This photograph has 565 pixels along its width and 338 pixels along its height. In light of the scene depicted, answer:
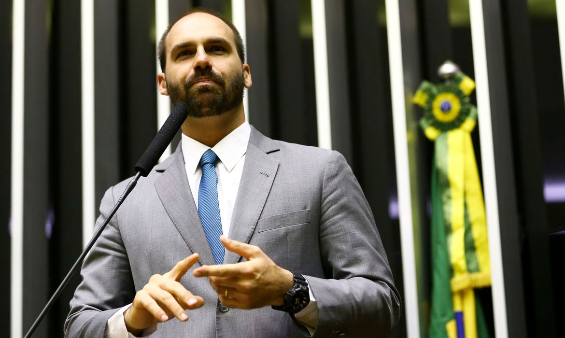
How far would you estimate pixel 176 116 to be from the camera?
119 inches

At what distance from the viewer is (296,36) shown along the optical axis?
5867 mm

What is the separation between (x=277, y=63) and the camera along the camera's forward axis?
231 inches

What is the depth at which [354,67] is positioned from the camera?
5797 mm

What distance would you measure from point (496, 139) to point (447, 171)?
26cm

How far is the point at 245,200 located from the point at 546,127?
2433 mm

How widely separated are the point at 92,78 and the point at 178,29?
6.94 ft

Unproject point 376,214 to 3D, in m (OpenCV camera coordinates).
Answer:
(0.42, 0.20, 5.52)

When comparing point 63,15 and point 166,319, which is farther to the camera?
point 63,15

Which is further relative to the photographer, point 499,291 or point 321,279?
point 499,291

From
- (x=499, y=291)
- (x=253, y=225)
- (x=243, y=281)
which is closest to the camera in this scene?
(x=243, y=281)

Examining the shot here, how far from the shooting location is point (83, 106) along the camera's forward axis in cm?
585

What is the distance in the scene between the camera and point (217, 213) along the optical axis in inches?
128

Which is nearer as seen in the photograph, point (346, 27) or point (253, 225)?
point (253, 225)

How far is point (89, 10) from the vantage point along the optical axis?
602 centimetres

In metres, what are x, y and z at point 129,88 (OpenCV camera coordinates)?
(-0.73, -0.38, 5.89)

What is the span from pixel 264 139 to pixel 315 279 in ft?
3.00

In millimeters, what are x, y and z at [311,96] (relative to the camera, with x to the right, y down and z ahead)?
(136, -336, 5770)

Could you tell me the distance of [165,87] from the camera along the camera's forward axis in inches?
155

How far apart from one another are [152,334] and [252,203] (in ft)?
1.41

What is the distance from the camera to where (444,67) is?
549 centimetres

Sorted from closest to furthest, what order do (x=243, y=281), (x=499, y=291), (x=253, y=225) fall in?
(x=243, y=281)
(x=253, y=225)
(x=499, y=291)

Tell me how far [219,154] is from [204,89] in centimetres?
19
